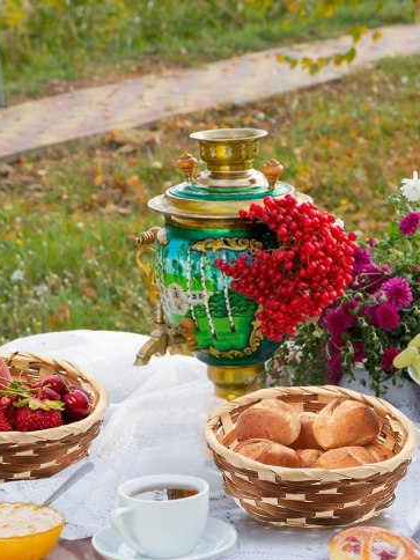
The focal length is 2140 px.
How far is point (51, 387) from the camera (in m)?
2.431
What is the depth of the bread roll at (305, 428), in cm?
236.4
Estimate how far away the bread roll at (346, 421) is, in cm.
233.4
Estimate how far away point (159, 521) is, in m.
2.178
